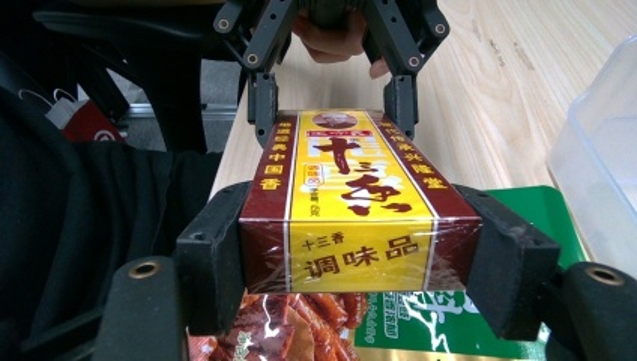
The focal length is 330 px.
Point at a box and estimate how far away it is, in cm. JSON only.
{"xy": [359, 223], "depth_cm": 7.6}
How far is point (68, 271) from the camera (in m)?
0.223
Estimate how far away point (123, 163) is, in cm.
31.4
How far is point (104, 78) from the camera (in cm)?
122.3
